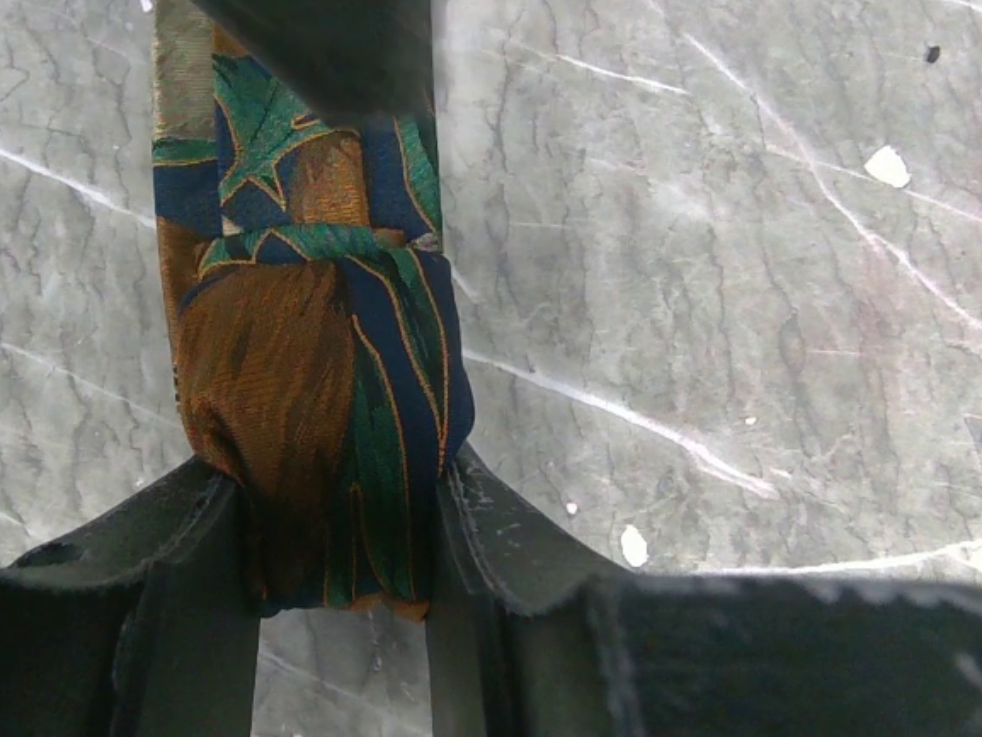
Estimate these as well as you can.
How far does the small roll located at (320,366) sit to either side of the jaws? 0.4 centimeters left.
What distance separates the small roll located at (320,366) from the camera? 11.7 centimeters.
